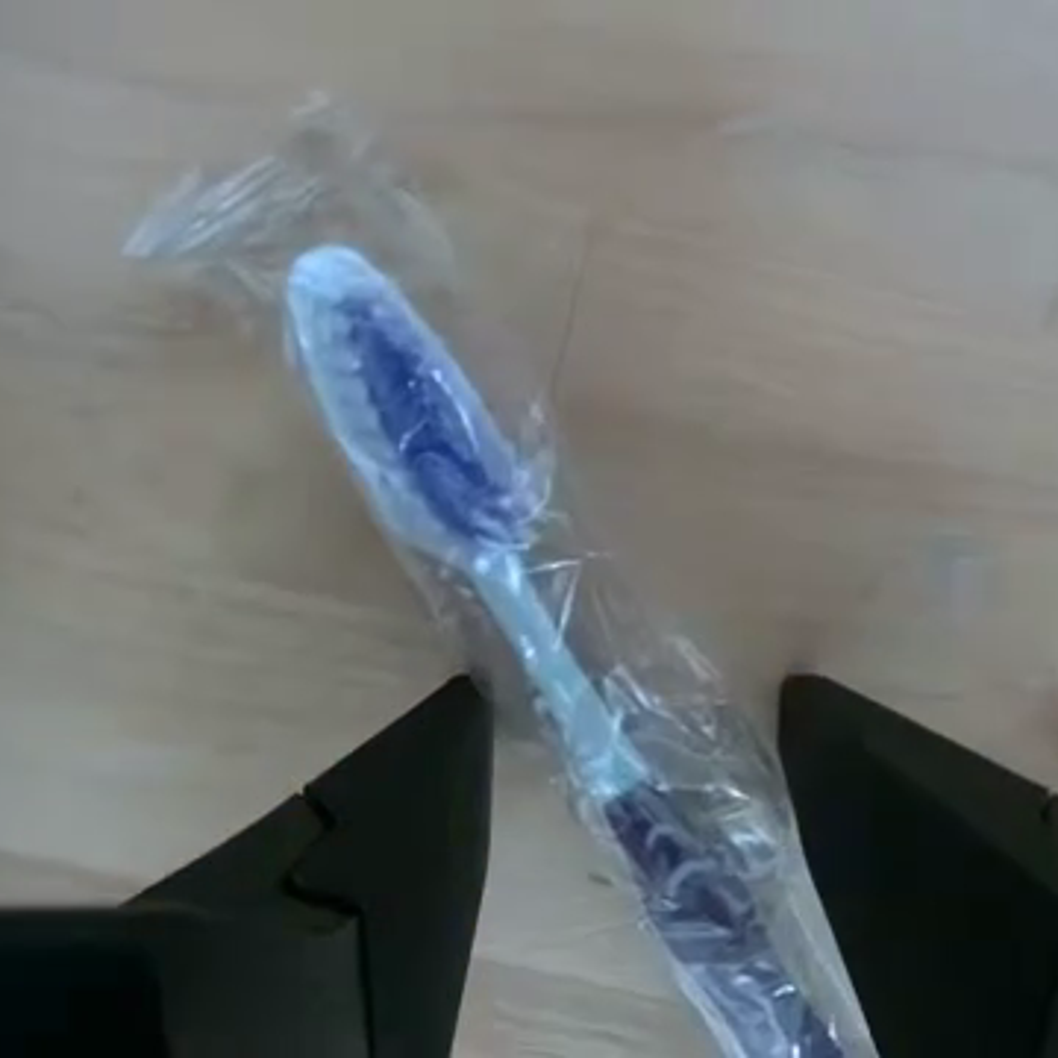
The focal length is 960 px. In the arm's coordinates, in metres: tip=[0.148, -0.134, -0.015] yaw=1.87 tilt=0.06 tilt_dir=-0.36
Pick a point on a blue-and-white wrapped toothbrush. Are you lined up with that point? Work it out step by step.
Blue-and-white wrapped toothbrush: pixel (483, 545)
Spot straight below the gripper: (636, 704)
Error right in the picture ≈ -0.017 m
Error up in the picture ≈ 0.021 m
Picture right, in the arm's axes = (cos(yaw), sin(yaw)) = (cos(1.87), sin(1.87)) = (-0.295, 0.956)
Picture up, in the arm's axes = (-sin(yaw), cos(yaw)) = (-0.956, -0.295)
Move = error right · picture right + error up · picture up = -0.017 · (-0.295, 0.956) + 0.021 · (-0.956, -0.295) = (-0.015, -0.022) m
New position = tip + move = (0.148, -0.134) + (-0.015, -0.022) = (0.133, -0.156) m
Distance to move = √((-0.015)² + (-0.022)²) = 0.027 m
Lined up (within 0.02 m)? 0.027 ≥ 0.02, so no
